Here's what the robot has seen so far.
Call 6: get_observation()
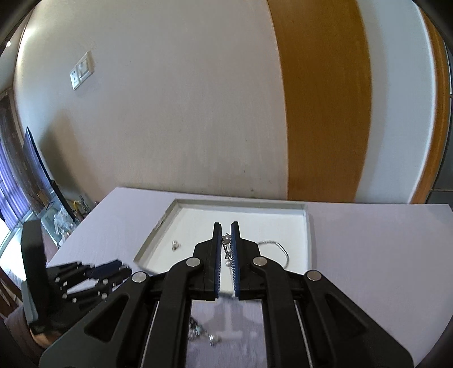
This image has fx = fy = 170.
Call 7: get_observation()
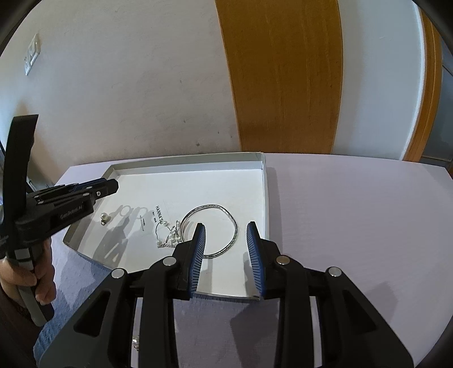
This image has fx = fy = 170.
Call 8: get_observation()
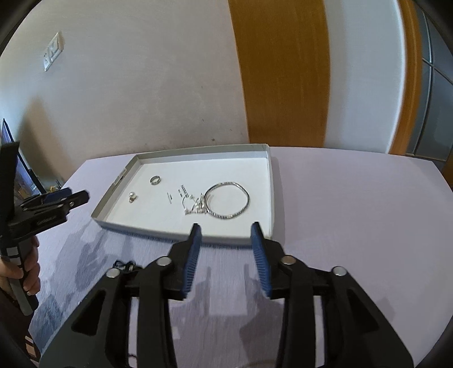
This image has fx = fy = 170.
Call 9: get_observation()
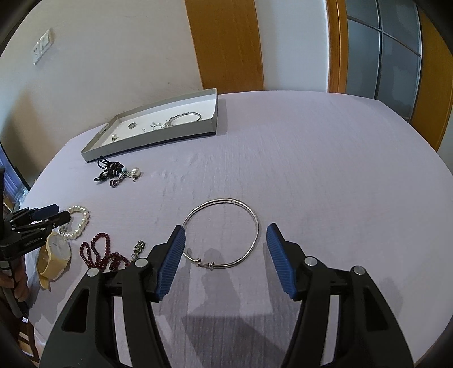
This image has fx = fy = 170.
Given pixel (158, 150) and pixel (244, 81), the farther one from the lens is pixel (244, 81).
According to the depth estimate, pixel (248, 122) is 28.8 cm from the camera.
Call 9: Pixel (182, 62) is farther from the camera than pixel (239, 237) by 22.9 cm.
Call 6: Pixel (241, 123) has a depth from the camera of 32.7 cm.
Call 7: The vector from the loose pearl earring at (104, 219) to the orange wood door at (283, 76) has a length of 34.1 cm.
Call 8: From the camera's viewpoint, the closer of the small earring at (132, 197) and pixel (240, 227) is pixel (240, 227).
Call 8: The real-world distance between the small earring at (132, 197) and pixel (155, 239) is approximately 11.3 cm.
